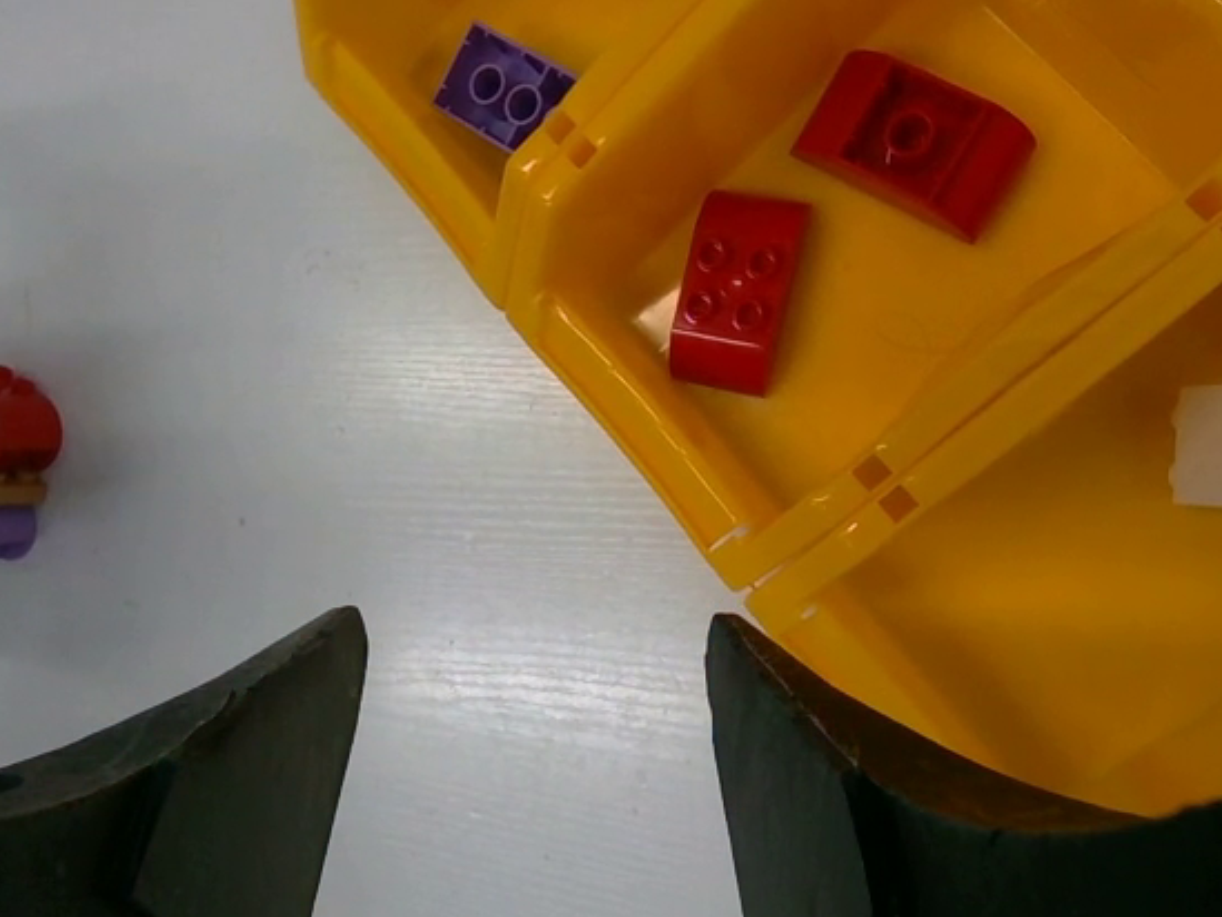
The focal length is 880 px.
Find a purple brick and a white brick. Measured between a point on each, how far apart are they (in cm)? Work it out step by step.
Purple brick: at (506, 83), depth ~ 29.0 cm
White brick: at (1218, 444), depth ~ 22.1 cm
Offset in the image plane ~ 22.5 cm
Depth offset = 29.0 - 22.1 = 6.9 cm
Distance = sqrt(offset in the image plane**2 + depth offset**2) = sqrt(22.5**2 + 6.9**2) = 23.5 cm
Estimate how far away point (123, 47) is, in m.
0.376
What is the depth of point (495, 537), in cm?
33.0
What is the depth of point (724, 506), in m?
0.255
